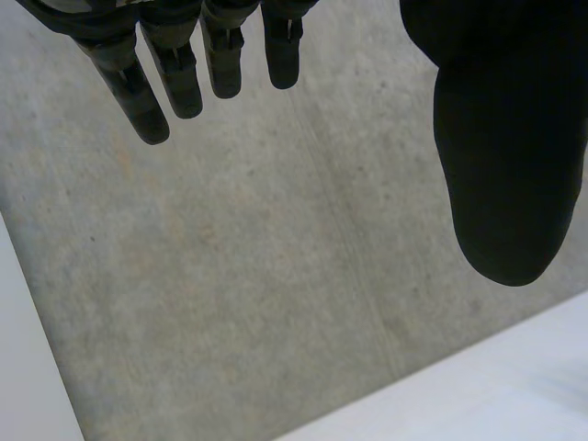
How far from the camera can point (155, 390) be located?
25.43 inches

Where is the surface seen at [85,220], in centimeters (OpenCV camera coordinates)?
(-37.1, -0.5, 63.6)

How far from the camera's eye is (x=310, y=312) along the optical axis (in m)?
0.697

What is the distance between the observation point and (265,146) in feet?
2.282

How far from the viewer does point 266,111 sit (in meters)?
0.699

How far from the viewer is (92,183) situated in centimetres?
64.0

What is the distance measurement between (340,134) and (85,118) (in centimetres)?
47.3

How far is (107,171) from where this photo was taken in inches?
25.40

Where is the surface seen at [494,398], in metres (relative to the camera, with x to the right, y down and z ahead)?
(0.311, 0.272, 0.556)

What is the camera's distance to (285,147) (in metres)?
0.702

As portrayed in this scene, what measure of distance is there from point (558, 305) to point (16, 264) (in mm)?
1061

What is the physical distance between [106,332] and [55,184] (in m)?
0.276

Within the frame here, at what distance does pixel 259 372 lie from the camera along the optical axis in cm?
67.6

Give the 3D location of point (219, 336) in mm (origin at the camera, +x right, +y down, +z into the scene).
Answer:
(-140, 210, 667)

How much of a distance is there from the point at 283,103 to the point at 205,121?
6.10 inches

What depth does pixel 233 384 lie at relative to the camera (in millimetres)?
668

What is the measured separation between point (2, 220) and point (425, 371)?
0.818m

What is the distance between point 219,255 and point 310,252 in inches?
6.89
